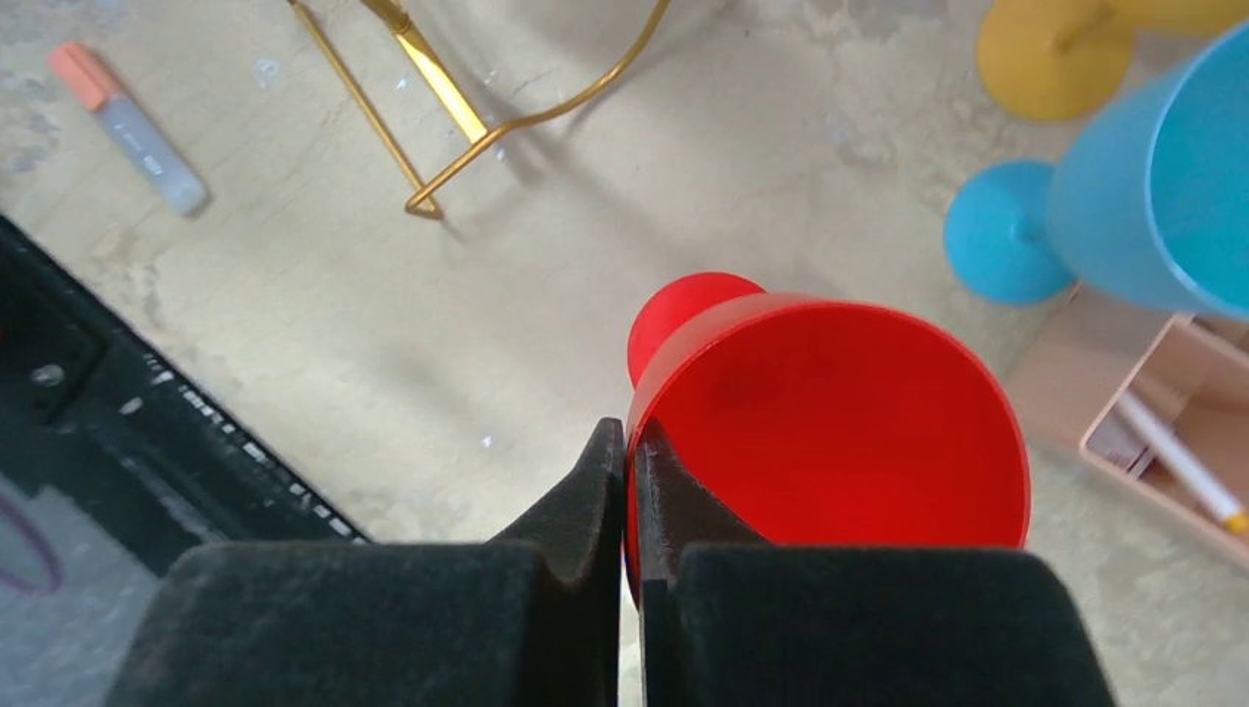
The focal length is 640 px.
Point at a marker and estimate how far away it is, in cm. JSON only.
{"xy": [97, 89], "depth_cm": 36.8}
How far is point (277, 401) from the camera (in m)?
0.389
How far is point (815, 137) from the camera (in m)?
0.340
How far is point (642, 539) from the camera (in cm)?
8.0
